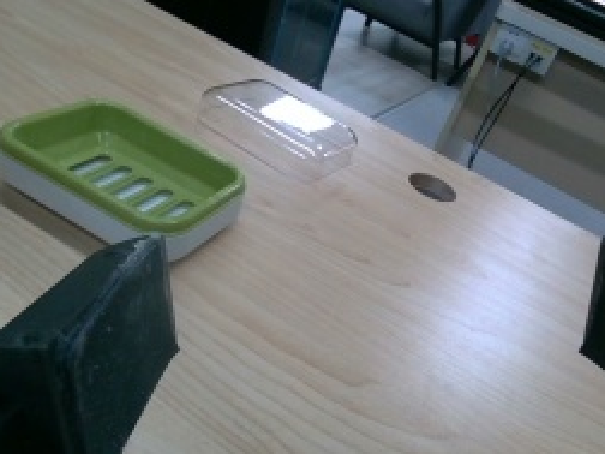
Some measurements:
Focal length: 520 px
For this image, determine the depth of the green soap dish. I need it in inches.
Judging by eye, the green soap dish is 13.5 inches from the camera.
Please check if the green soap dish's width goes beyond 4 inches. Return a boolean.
true
